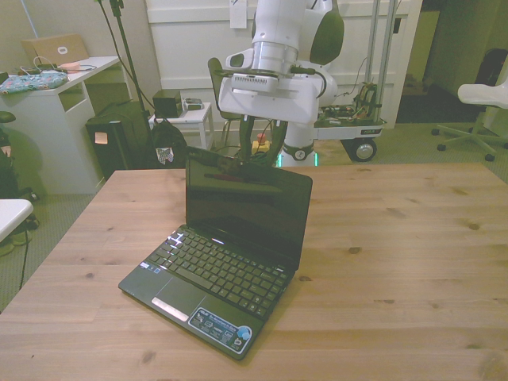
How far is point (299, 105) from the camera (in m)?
0.543
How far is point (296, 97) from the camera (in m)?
0.547
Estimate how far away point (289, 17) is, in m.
0.521
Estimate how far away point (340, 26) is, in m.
0.598
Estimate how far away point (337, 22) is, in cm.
59.3
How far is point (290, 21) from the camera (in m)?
0.524
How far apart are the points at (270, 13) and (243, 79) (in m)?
0.119
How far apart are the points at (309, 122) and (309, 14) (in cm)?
22.5
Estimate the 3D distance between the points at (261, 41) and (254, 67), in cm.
4.4
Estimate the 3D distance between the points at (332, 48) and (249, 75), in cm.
17.6
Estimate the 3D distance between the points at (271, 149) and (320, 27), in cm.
25.1
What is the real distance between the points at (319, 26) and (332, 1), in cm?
11.3
